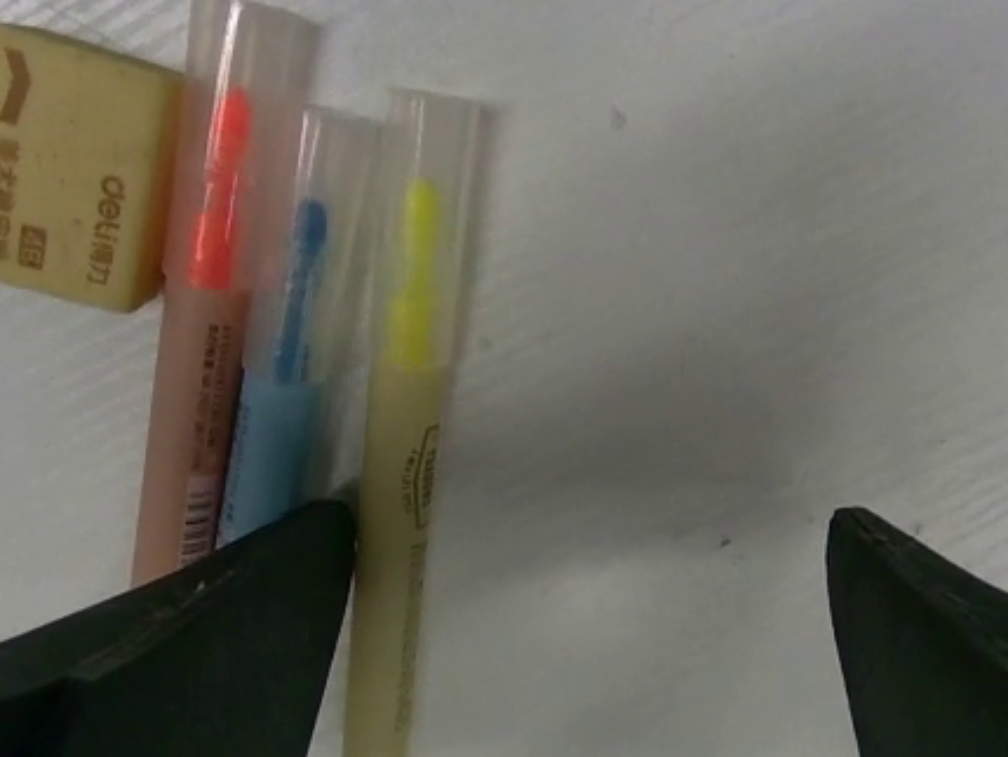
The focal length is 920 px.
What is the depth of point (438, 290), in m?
0.14
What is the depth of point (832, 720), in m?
0.18
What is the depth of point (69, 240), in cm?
11.9
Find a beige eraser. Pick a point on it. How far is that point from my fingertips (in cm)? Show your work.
Where the fingertips would meet: at (583, 522), depth ≈ 14.9 cm
Beige eraser: at (76, 121), depth ≈ 11.4 cm
Ahead = object depth − fingertip depth = 11.4 − 14.9 = -3.5 cm
Right of the fingertips ≈ -6.2 cm
Down from the fingertips ≈ -5.4 cm
Straight-line distance = √(ahead² + right² + down²) = √((-3.5)² + (-6.2)² + (-5.4)²) = 8.9 cm
